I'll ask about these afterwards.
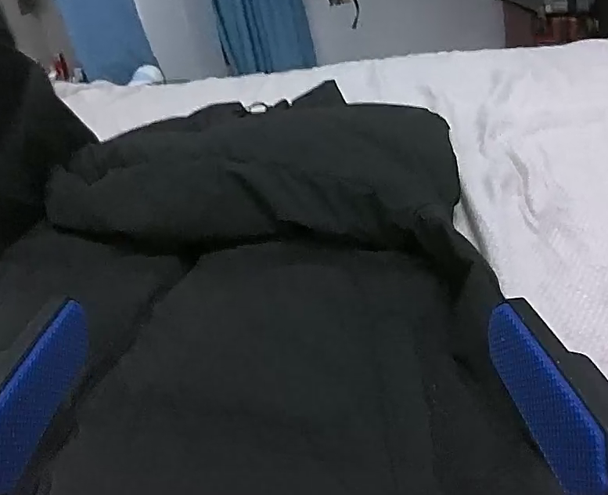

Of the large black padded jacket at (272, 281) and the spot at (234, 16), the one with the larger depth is the spot at (234, 16).
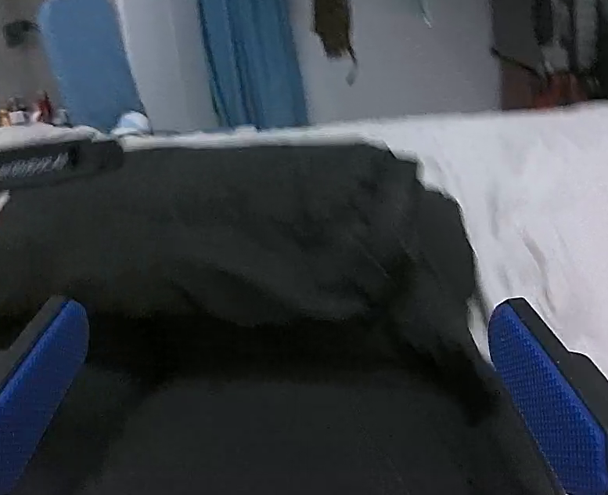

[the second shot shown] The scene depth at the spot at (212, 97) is 223.0 cm.
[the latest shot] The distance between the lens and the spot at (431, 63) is 220.1 cm.
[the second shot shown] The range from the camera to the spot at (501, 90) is 217.2 cm.
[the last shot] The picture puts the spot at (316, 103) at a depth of 236.1 cm.
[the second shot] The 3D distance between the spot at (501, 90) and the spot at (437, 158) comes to 179.3 cm.
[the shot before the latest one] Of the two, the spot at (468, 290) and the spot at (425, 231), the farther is the spot at (425, 231).
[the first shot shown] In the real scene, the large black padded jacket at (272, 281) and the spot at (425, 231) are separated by 12.7 cm, point to point.
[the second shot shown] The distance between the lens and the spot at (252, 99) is 222.6 cm.
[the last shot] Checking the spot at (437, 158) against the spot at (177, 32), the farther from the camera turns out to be the spot at (177, 32).
